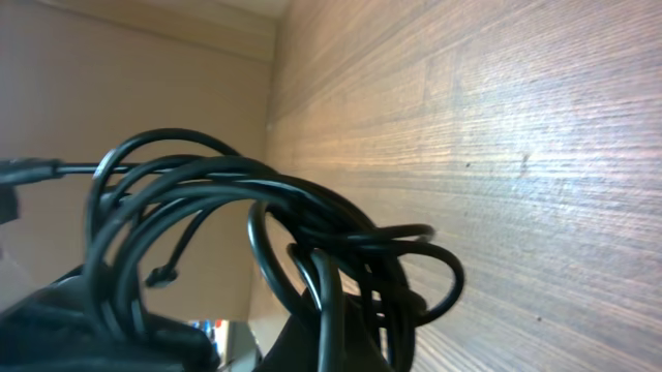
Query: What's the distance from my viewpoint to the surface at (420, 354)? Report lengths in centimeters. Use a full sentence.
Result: The distance between the camera and the surface at (420, 354) comes out to 27.6 cm.
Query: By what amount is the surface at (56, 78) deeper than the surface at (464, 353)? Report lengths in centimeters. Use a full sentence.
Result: Along the depth axis, the surface at (56, 78) lies beyond the surface at (464, 353) by 46.0 cm.
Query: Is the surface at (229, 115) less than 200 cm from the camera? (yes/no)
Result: Yes
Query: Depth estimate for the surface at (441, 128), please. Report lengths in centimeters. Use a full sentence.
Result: From the viewpoint of this photo, the surface at (441, 128) is 27.5 cm away.
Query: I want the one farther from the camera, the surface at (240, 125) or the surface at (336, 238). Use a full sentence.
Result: Measured from the camera, the farther of the surface at (240, 125) and the surface at (336, 238) is the surface at (240, 125).
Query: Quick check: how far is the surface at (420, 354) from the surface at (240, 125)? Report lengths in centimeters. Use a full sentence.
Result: Measured point to point, the surface at (420, 354) and the surface at (240, 125) are 69.7 cm apart.
